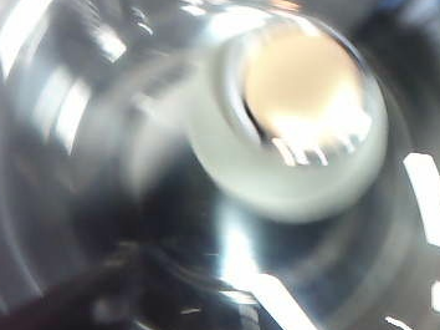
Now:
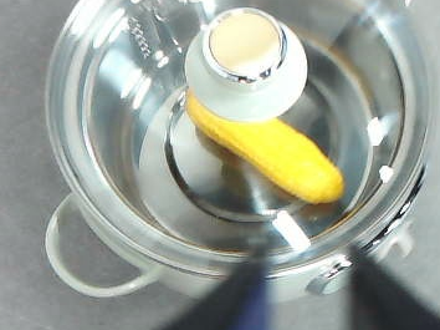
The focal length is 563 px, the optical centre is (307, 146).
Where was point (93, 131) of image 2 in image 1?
[2, 172]
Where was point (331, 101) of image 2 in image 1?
hidden
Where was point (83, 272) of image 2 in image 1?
out of view
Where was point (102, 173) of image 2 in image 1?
[17, 247]
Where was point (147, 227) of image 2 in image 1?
out of view
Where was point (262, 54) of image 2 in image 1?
[322, 99]
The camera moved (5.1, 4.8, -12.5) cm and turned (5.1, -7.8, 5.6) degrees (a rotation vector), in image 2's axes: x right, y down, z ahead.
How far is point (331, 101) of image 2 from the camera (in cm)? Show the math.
Same point in image 1: hidden, so can't triangulate
Depth by eye ≈ 46.0 cm
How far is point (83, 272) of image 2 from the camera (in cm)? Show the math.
Same point in image 1: out of view, so can't triangulate
Depth by eye ≈ 44.6 cm
